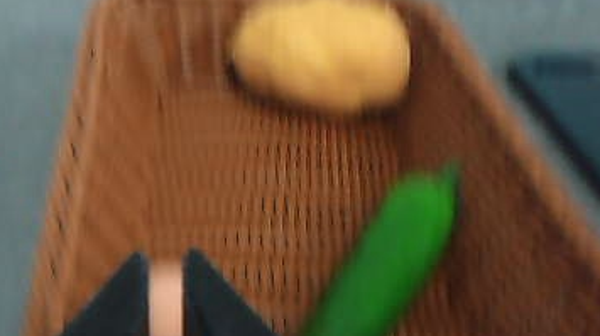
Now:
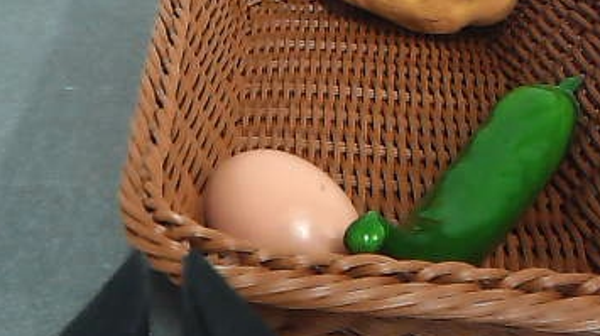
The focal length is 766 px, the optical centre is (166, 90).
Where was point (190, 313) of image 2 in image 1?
on the gripper
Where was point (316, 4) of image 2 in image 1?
[223, 88]
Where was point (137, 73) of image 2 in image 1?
[51, 165]
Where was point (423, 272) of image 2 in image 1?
out of view
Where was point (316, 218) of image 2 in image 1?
out of view
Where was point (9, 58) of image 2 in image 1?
out of view
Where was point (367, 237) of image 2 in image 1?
out of view
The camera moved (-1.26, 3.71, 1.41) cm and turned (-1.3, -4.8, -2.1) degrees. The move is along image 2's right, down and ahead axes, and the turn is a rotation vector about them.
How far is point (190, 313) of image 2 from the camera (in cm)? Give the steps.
Match in image 1: it moves with the camera, so can't triangulate
Depth by eye ≈ 10.2 cm
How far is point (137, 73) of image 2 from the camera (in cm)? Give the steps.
Match in image 1: (51, 165)
Lens distortion: small
Corrected for the turn = (51, 165) rotated by (1.3, 4.8, 2.1) degrees = (114, 144)
Parallax in y = 144 - 73 = 71 px
Pixels from centre = 144 - 90 = 54 px
Depth = (focal length · move down - pixels from centre · move ahead) / parallax = (766 · 3.71 - 54 · 1.41) / 71 = (2841.86 - 76.14) / 71 = 2765.72 / 71 = 39.0 cm
